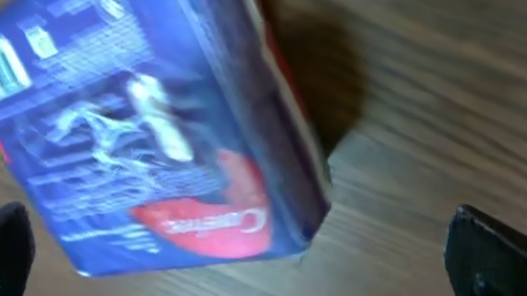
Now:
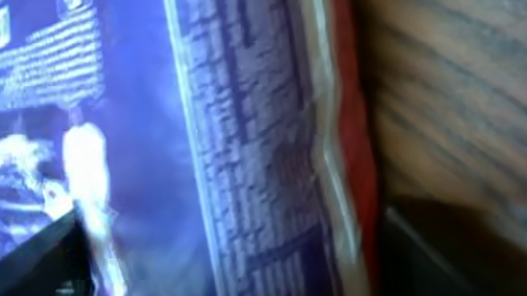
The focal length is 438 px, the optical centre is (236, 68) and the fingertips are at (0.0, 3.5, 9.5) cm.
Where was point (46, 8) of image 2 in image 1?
[87, 20]
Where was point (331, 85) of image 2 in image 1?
[259, 20]
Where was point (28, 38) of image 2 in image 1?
[76, 41]
